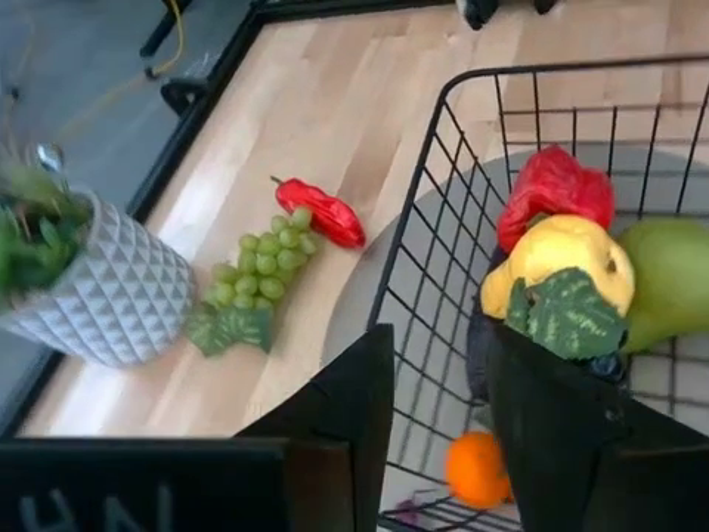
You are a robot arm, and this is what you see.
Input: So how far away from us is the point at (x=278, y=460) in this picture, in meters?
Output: 0.036 m
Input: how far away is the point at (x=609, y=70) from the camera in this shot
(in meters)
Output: 0.450 m
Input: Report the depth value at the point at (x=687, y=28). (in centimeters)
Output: 43.8 cm
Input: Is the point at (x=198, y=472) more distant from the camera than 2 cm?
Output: yep
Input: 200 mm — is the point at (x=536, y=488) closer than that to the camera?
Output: yep
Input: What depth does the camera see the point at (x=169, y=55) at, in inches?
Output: 110.4 in
